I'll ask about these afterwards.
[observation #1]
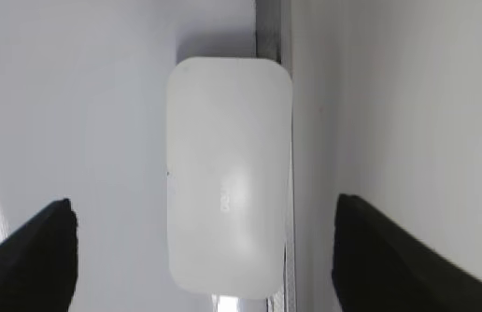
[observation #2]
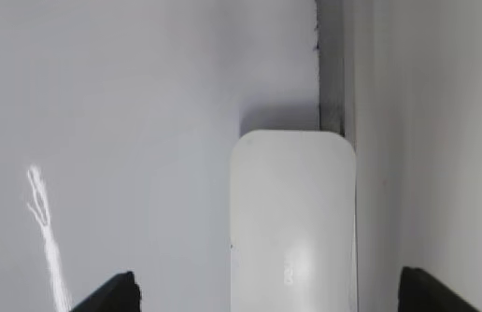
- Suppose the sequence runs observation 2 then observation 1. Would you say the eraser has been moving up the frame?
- yes
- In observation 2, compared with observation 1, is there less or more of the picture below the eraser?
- less
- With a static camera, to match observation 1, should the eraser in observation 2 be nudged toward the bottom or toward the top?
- toward the top
